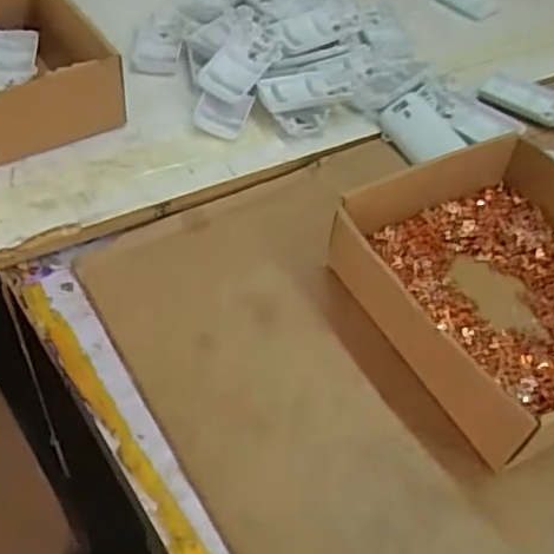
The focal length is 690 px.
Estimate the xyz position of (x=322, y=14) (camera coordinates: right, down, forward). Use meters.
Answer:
(0.044, -0.259, 0.708)

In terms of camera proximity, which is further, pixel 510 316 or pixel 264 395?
pixel 510 316

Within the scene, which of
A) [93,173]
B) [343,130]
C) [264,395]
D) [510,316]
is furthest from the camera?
[343,130]

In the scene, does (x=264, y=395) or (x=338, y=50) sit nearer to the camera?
(x=264, y=395)

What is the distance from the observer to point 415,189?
1.776ft

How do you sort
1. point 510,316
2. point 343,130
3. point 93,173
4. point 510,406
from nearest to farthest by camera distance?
1. point 510,406
2. point 510,316
3. point 93,173
4. point 343,130

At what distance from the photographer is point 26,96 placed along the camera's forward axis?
1.757ft

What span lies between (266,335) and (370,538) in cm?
16.9

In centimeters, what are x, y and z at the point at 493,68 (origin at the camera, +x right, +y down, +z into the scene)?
(21.6, -20.8, 72.8)

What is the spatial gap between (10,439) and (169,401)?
0.46 m

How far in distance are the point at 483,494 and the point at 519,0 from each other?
0.61m

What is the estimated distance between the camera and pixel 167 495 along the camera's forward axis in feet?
1.41

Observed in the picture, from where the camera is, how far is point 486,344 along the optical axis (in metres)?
0.49

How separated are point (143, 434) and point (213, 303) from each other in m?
0.12

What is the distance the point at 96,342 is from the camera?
0.50 metres

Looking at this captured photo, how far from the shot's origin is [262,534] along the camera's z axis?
0.42 metres

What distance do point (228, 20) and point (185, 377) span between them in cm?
39.8

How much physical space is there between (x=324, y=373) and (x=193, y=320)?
0.11 meters

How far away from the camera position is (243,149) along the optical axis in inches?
24.50

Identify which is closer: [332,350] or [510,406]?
[510,406]

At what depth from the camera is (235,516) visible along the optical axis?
424 mm

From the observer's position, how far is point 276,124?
0.64 metres

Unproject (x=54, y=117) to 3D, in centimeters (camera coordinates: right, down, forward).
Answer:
(-18.0, -12.9, 55.7)
